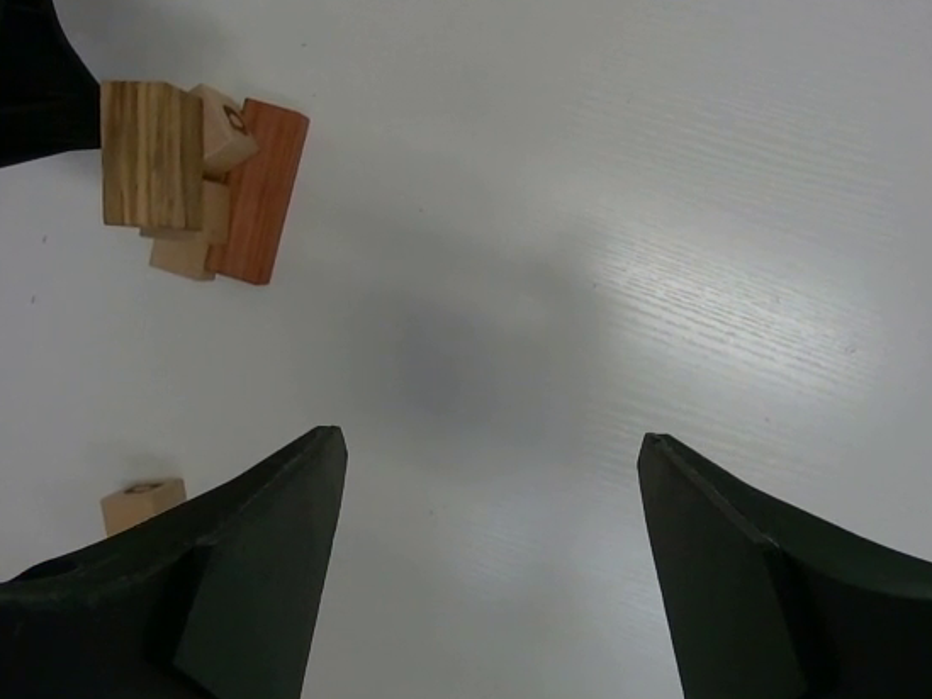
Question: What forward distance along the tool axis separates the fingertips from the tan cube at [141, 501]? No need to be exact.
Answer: 86 mm from the fingertips.

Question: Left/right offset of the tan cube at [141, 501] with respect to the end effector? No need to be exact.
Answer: It comes to 182 mm left.

